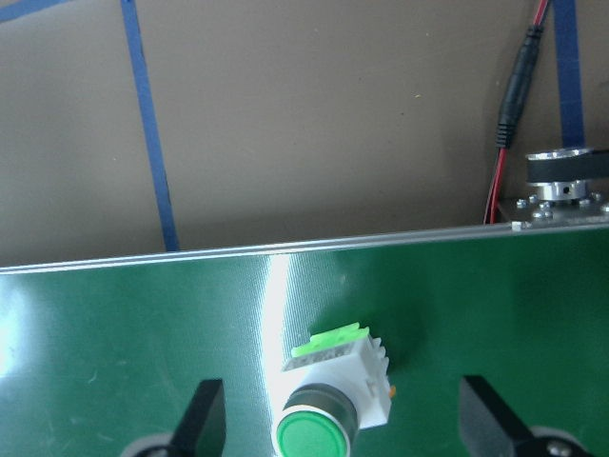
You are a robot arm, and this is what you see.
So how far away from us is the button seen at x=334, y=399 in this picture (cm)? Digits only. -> 16.7
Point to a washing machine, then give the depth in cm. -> not in the image
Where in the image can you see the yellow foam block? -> not found
